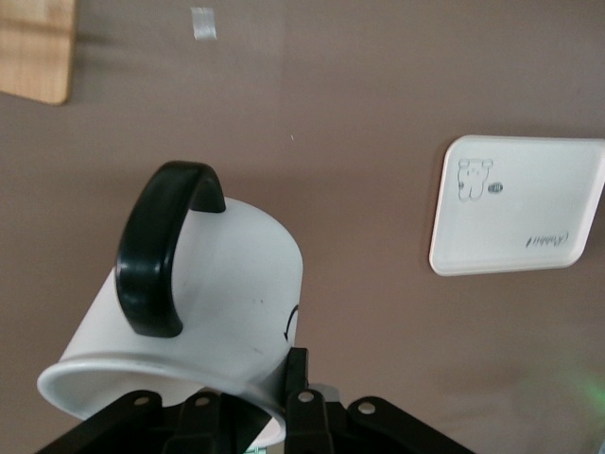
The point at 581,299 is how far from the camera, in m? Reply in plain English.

In this image, the depth of the point at 581,299 is roughly 0.697 meters.

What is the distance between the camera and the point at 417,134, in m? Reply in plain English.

The point at 417,134 appears at a camera distance of 0.510 meters.

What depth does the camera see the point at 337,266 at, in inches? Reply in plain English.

In this image, the depth of the point at 337,266 is roughly 21.5 inches.

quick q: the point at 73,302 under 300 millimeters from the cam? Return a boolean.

false

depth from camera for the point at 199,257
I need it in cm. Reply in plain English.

In this image, the depth of the point at 199,257 is roughly 14.4 centimeters.

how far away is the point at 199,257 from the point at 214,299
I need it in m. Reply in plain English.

Taking depth into account, the point at 214,299 and the point at 199,257 are 0.019 meters apart.

